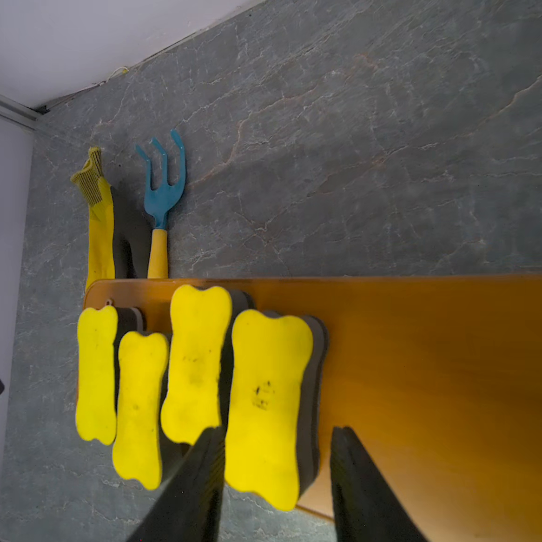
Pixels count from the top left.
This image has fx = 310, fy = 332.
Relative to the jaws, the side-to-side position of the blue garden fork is 15cm left.
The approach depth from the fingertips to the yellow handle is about 29cm.
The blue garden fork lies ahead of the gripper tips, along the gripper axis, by 33cm.
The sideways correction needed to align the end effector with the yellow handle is 14cm left.
